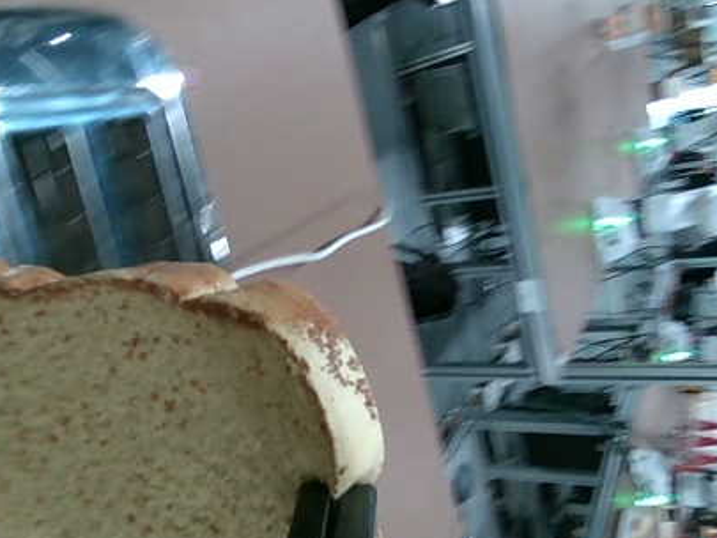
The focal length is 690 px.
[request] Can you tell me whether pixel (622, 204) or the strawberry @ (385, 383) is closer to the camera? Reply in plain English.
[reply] There isn't a strawberry in this view.
